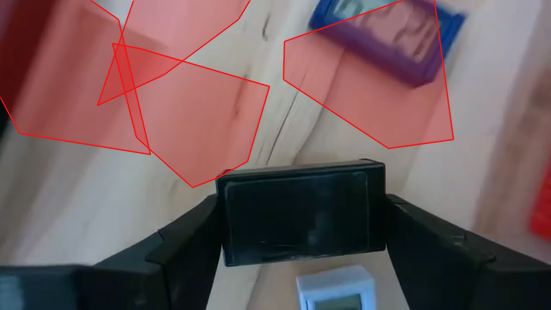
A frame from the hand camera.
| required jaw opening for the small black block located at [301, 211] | 3.2 centimetres |
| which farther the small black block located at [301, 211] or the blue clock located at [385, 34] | the blue clock |
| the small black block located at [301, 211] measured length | 5.7 centimetres |
